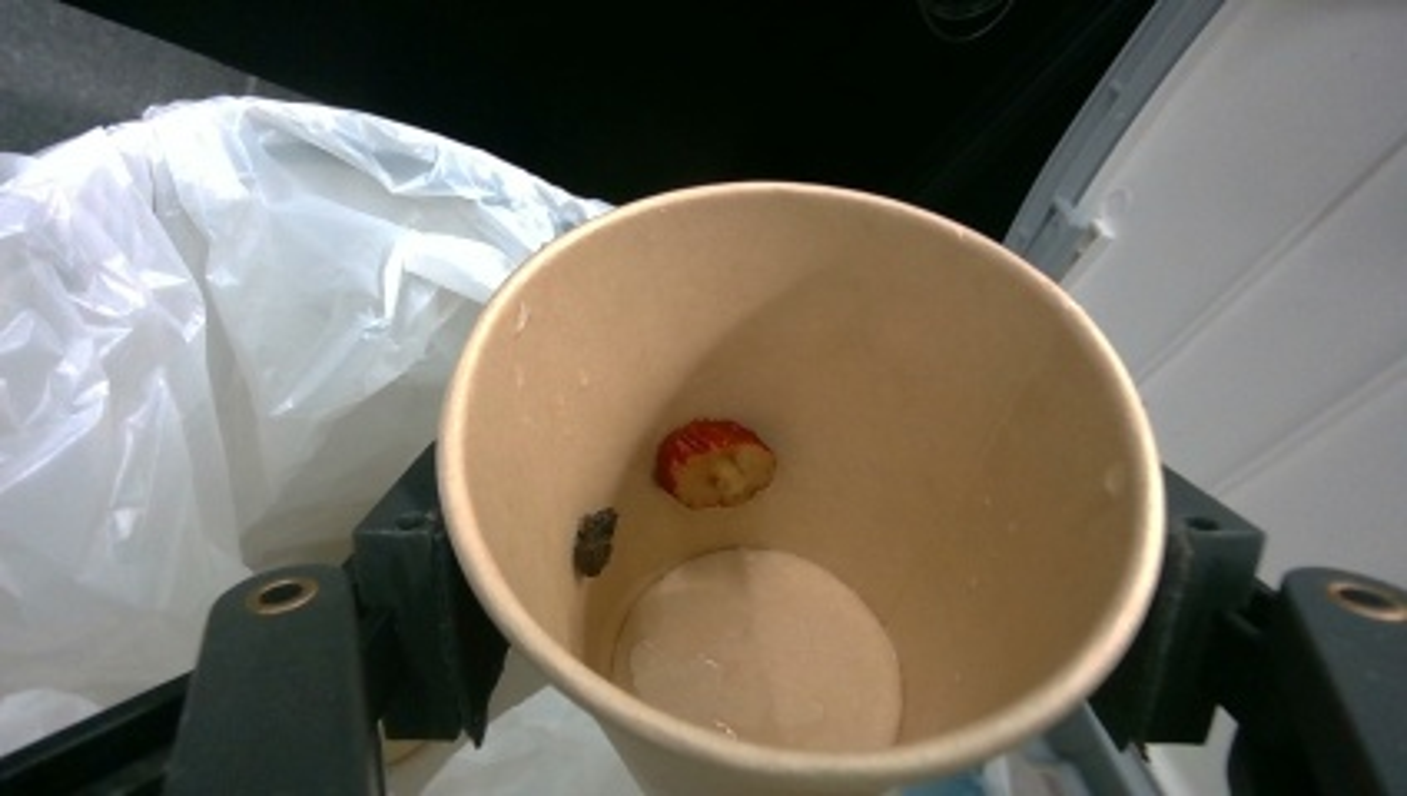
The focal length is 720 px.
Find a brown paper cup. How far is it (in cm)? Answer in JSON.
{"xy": [798, 482], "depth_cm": 14.6}
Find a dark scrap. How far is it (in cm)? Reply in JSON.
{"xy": [595, 542], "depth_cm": 12.0}
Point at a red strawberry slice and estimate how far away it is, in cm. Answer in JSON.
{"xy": [715, 462], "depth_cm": 13.1}
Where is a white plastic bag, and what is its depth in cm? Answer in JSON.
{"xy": [184, 349], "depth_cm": 13.2}
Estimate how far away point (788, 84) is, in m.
1.394
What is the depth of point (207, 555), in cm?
14.3
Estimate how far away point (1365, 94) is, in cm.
13.1
